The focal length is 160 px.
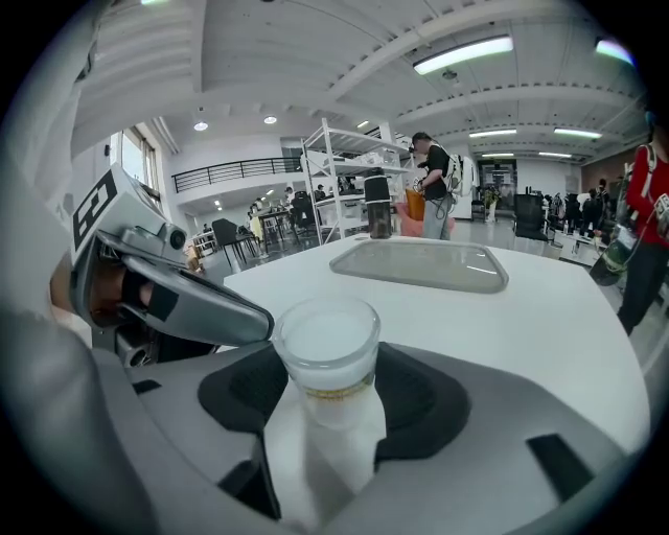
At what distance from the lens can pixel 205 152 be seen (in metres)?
4.859

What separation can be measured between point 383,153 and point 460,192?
1424 mm

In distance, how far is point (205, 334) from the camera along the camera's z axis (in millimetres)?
75

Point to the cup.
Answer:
(326, 340)

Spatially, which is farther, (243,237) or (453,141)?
(453,141)

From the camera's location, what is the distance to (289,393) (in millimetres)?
119

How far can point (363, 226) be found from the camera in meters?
2.341

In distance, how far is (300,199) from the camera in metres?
3.662

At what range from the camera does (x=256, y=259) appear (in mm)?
2785

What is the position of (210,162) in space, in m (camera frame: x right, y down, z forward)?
(-5.451, -4.575, 5.163)

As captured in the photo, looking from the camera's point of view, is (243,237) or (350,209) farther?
(243,237)

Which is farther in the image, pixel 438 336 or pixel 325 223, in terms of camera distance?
pixel 325 223

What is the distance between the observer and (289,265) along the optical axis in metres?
0.463

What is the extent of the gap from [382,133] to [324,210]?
2.516 meters

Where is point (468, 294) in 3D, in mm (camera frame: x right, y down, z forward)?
(206, 43, 198)

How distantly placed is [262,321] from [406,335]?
15.0cm

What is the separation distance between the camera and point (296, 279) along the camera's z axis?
359 millimetres

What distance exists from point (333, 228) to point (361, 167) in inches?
39.12
